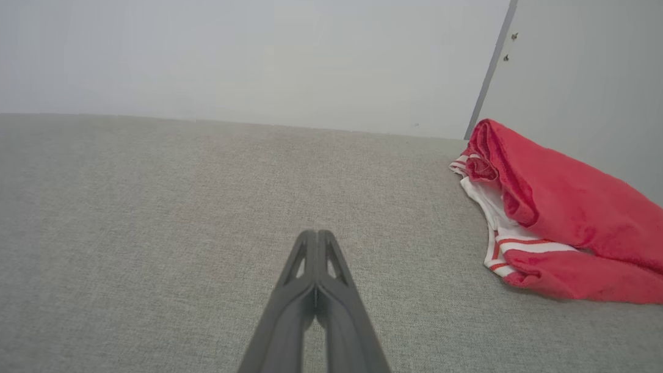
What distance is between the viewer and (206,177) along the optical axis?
292 mm

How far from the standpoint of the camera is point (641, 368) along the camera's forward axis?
0.179 meters

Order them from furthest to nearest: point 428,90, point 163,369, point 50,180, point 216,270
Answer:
1. point 428,90
2. point 50,180
3. point 216,270
4. point 163,369

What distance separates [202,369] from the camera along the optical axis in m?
0.160

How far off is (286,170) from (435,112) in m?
0.412

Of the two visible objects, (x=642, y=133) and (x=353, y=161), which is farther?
(x=642, y=133)

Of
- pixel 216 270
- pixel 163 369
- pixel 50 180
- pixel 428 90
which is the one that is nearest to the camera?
pixel 163 369

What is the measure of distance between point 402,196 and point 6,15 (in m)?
0.837

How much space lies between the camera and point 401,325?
0.620ft

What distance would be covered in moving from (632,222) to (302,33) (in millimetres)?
515

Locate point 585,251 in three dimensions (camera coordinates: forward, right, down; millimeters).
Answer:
(243, 199, 51)

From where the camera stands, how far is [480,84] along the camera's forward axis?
579 millimetres

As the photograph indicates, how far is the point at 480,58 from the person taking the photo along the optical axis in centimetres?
55.4

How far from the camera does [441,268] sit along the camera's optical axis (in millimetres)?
226

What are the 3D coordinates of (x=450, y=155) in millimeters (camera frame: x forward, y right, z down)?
(382, 147, -38)

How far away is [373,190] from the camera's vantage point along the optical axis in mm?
296

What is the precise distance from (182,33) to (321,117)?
308 mm

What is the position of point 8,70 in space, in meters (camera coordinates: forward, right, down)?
(0.590, -0.712, -0.258)

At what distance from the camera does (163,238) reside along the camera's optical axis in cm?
22.5

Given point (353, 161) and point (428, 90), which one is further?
point (428, 90)

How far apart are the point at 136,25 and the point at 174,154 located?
0.397 meters

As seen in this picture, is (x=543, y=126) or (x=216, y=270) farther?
(x=543, y=126)

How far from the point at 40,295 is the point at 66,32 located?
0.627 meters
